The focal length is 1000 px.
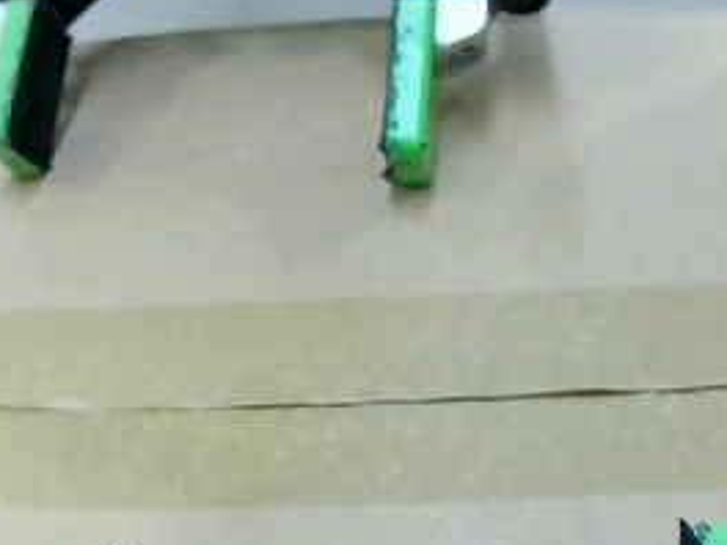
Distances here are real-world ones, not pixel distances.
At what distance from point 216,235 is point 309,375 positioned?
4.5cm

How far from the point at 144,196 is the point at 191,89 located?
4.0 cm

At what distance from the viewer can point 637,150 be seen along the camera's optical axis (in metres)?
0.221

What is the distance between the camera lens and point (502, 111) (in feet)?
0.769

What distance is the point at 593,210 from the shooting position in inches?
8.26

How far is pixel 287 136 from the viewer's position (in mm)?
233

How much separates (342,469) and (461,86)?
0.110 meters

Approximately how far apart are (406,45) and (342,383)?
73 millimetres

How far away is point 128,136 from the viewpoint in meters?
0.239

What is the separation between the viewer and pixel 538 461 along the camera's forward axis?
0.169 m

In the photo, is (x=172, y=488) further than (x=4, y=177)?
No

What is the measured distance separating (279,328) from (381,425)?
0.100 feet

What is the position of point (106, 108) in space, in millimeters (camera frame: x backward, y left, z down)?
(-248, 65, -42)

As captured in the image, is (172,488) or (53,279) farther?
(53,279)

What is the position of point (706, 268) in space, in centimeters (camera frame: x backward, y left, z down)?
(-19.6, -7.0, -0.1)

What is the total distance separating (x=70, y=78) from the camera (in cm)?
25.8

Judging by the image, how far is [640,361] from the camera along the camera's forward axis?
18.2cm

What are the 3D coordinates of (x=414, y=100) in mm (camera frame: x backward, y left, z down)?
(-202, -10, -35)

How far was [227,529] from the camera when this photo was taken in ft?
0.541

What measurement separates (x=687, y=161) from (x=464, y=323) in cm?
6.9
